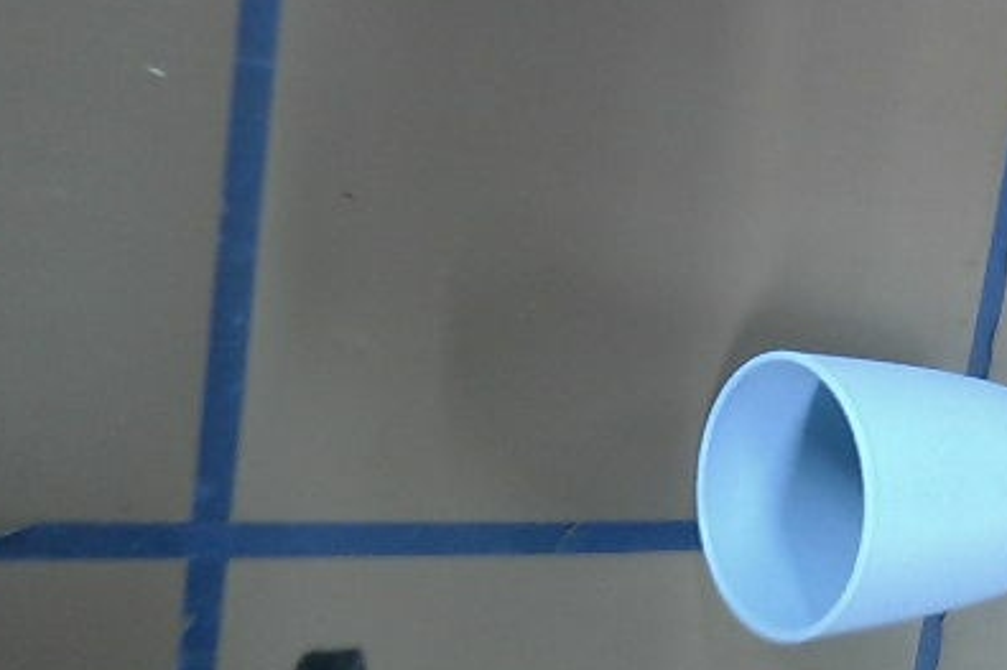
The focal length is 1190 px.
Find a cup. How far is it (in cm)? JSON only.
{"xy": [875, 495], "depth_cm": 29.7}
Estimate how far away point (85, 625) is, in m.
0.298
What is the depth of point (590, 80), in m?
0.327
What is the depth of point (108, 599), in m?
0.300
